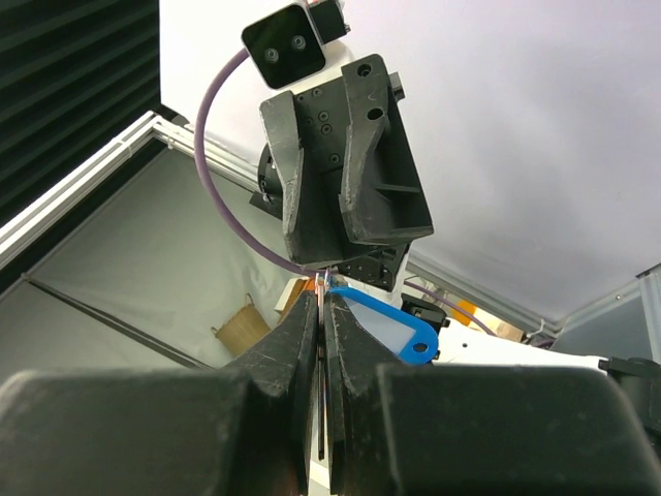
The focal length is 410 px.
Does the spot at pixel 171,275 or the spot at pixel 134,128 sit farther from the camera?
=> spot at pixel 171,275
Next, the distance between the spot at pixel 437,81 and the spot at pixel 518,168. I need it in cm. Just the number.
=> 18.5
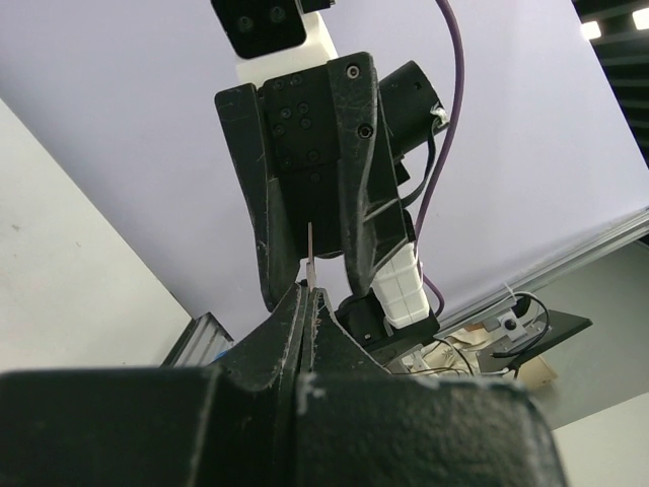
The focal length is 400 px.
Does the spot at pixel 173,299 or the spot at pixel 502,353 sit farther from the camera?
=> spot at pixel 173,299
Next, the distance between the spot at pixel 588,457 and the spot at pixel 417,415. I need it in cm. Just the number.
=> 240.4
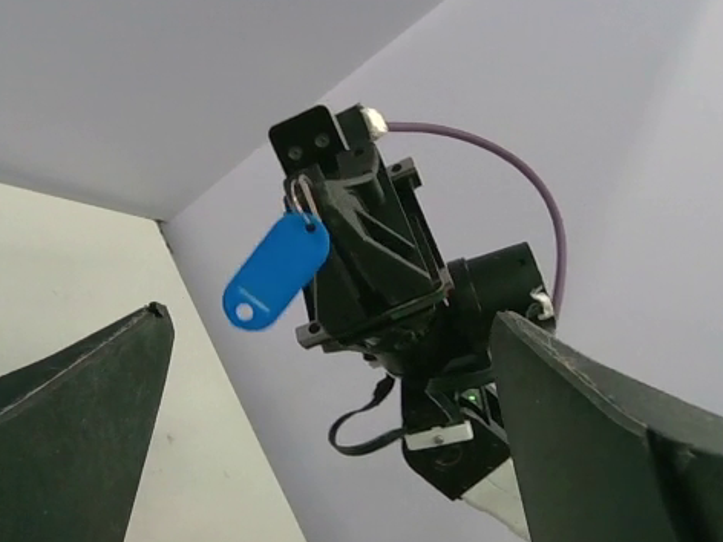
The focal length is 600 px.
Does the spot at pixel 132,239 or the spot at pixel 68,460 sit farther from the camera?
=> spot at pixel 132,239
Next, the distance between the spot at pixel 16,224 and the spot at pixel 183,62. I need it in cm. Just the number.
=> 30.1
